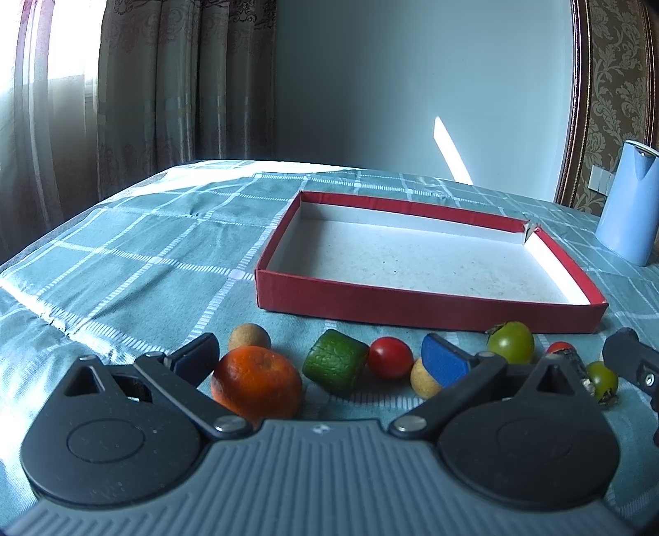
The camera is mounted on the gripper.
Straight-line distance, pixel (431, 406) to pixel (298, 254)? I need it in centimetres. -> Around 23.4 cm.
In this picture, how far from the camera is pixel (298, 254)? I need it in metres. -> Depth: 0.291 m.
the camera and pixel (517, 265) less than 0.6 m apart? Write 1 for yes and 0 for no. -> 1
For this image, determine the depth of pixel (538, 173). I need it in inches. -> Maybe 35.6 in.
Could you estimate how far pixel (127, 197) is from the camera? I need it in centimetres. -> The camera is 43.0 cm from pixel (127, 197).
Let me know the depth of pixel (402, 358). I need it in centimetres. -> It's 16.3 cm away.
